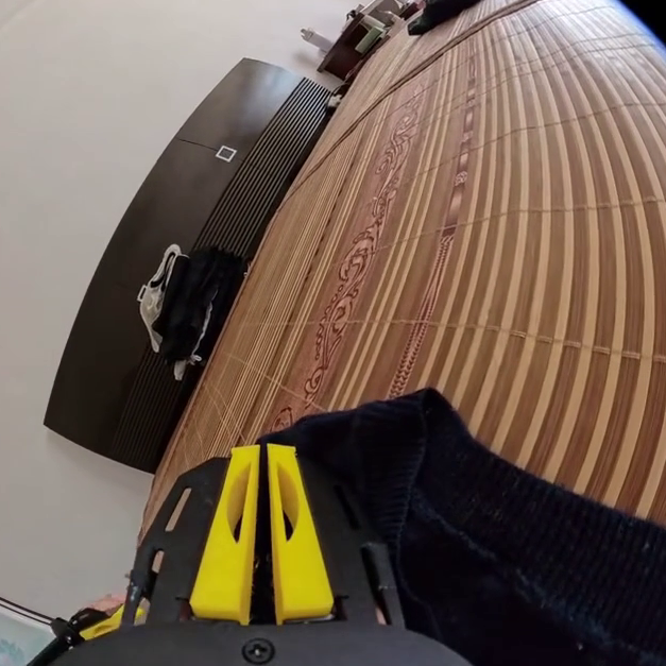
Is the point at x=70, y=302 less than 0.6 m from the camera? no
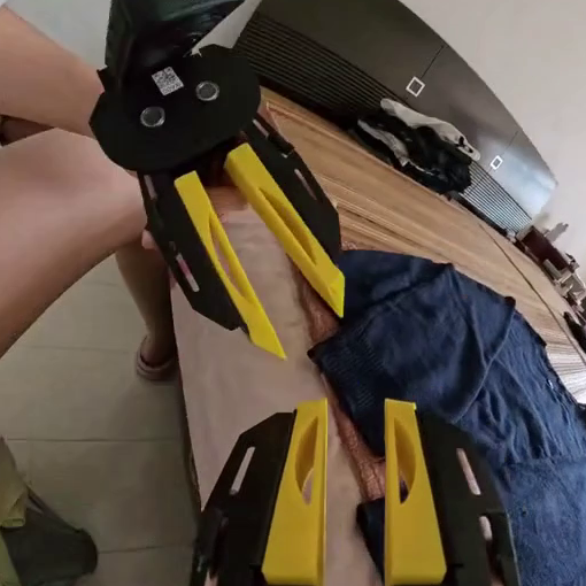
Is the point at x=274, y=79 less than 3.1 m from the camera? yes
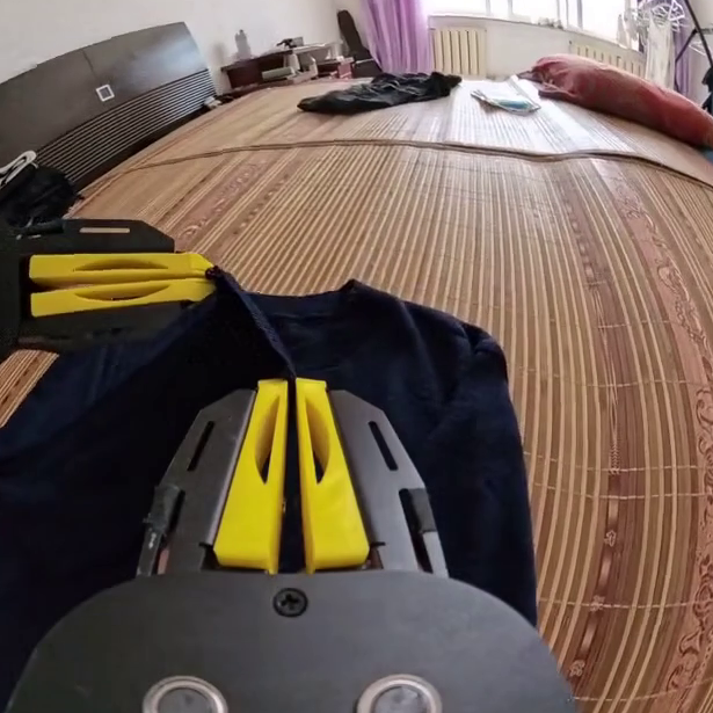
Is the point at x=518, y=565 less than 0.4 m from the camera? yes
